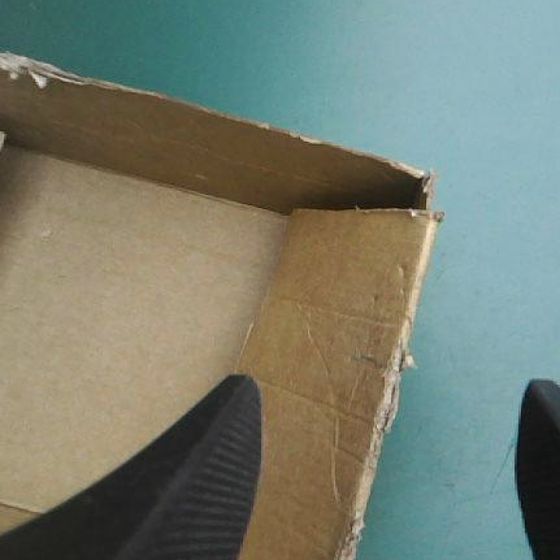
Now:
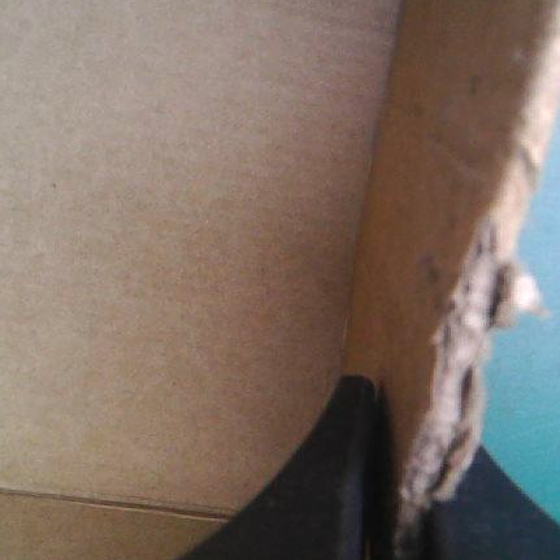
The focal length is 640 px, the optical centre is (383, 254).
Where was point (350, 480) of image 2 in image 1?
on the gripper
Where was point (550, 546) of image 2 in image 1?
on the gripper
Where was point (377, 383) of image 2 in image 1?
on the gripper
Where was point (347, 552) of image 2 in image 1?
on the gripper
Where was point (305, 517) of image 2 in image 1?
on the gripper
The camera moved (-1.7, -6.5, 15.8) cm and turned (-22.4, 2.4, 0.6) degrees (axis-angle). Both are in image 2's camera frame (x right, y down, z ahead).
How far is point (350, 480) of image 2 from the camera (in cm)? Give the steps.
Same point in image 1: it moves with the camera, so can't triangulate
Depth by eye ≈ 8.3 cm
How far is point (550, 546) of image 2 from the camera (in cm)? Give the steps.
Same point in image 1: it moves with the camera, so can't triangulate
Depth by eye ≈ 6.9 cm
